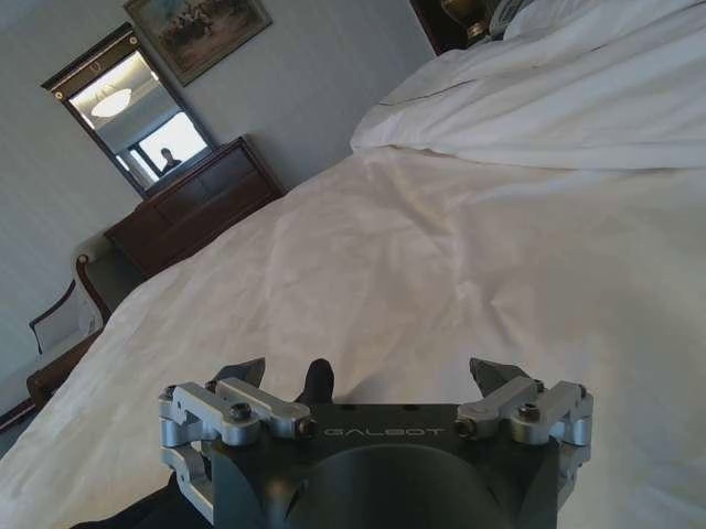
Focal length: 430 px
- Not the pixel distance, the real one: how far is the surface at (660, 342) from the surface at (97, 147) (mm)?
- 3672 mm
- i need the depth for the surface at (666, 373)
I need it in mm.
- 231 mm
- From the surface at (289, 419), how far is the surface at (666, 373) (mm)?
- 219 mm
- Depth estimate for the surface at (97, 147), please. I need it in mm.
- 3165 mm
